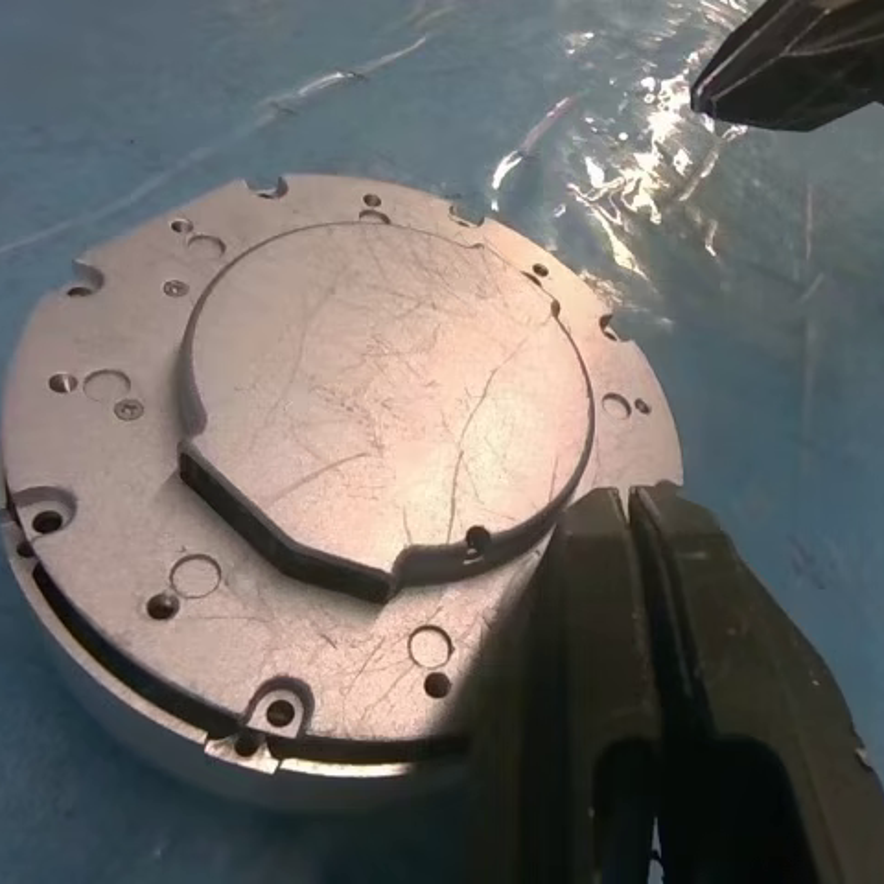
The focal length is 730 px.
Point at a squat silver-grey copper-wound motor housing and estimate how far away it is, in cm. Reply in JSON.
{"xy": [312, 409], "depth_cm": 9.0}
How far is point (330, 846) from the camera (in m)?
0.105
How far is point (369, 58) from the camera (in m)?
0.237
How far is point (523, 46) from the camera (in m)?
0.276
